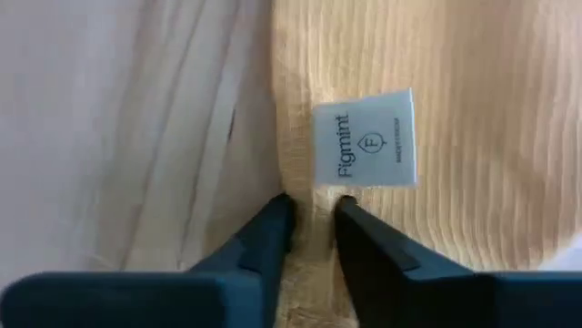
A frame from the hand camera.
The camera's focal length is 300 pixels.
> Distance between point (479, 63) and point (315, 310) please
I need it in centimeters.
11.5 cm
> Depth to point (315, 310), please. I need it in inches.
4.2 in
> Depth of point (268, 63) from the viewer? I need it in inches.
4.1 in
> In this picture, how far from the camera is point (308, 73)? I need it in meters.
0.105 m
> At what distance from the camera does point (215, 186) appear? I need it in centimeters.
9.9 cm
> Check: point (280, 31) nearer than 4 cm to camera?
nope
